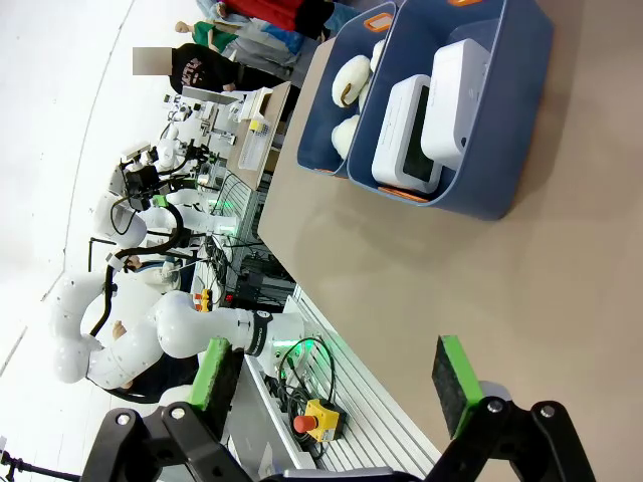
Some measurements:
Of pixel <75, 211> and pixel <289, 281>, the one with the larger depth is pixel <75, 211>.
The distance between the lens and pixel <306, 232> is 0.8m.
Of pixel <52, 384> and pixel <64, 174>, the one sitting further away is pixel <64, 174>.
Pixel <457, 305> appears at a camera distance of 0.4m.
